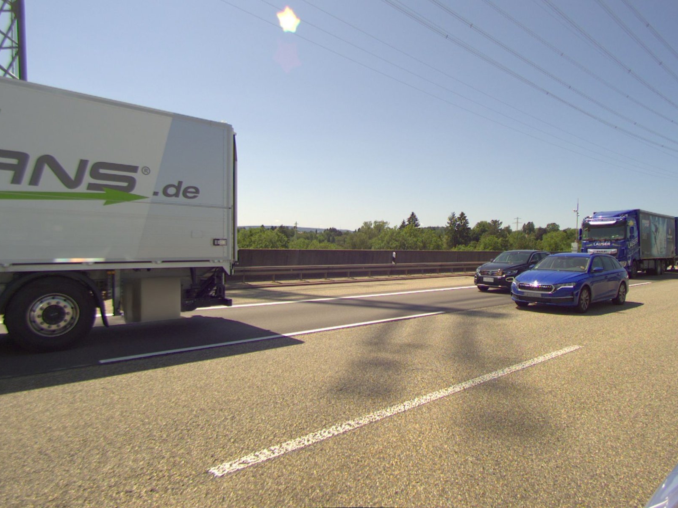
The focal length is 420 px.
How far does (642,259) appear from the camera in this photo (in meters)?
24.6

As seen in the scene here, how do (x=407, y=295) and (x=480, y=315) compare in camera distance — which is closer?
(x=480, y=315)

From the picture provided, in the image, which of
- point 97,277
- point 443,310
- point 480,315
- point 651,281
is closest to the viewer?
point 97,277

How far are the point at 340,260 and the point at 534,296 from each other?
11334 millimetres

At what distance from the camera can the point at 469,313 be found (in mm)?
9669

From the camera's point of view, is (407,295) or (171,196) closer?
(171,196)

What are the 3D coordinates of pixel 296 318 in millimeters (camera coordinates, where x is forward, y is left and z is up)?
(9076, 897, -1332)

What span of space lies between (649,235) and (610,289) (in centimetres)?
1805

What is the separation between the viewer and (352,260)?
2106 centimetres

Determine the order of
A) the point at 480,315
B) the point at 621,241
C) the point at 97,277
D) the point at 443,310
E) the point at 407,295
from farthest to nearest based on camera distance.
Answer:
the point at 621,241
the point at 407,295
the point at 443,310
the point at 480,315
the point at 97,277

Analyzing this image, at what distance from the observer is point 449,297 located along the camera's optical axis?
13.1 m

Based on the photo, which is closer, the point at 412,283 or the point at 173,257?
the point at 173,257

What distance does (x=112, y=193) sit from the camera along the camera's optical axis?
659 cm

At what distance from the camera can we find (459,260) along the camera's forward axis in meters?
26.5

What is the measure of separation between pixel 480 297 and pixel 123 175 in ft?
34.2

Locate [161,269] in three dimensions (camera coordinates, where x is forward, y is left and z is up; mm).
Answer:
(7483, 3079, -264)

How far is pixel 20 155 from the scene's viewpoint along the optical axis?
5891 mm

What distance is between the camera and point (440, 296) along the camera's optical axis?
524 inches

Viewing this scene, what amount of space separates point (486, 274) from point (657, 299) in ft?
17.0

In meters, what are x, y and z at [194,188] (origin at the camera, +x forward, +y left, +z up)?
(7.35, 2.47, 1.09)

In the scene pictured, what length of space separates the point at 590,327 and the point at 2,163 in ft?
32.5

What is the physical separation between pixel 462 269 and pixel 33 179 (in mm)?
24114

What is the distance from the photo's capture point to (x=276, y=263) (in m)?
18.5
